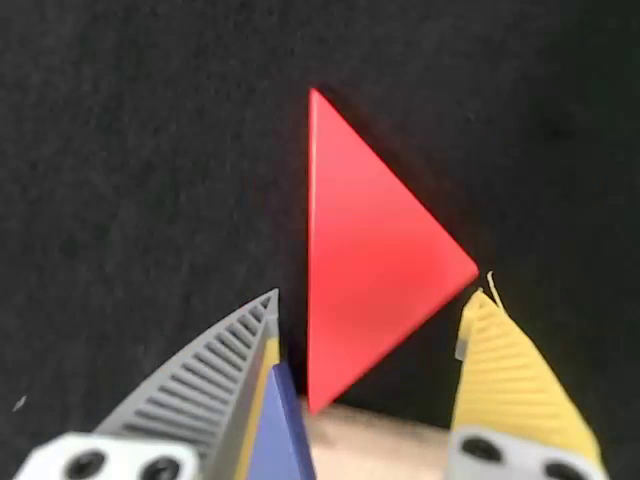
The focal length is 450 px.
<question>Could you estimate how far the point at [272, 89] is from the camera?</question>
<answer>12.0 cm</answer>
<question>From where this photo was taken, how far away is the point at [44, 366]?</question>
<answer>13.6 cm</answer>
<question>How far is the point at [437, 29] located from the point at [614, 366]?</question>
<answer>13.1 cm</answer>
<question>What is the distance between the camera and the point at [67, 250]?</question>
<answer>12.6 cm</answer>
